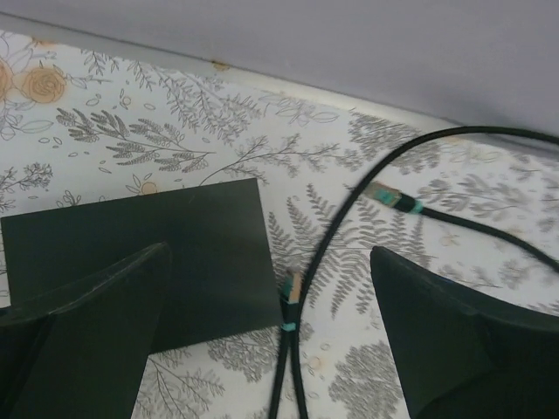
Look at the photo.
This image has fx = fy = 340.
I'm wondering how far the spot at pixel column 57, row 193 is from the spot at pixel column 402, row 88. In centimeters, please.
roughly 26.6 centimeters

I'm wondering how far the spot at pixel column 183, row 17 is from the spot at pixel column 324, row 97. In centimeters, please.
roughly 11.8 centimeters

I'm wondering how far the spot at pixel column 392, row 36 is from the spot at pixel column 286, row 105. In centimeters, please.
roughly 9.0 centimeters

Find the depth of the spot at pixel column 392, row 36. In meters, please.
roughly 0.210 meters

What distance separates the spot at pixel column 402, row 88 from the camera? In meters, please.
roughly 0.266 meters

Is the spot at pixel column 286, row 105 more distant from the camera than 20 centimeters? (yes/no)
yes

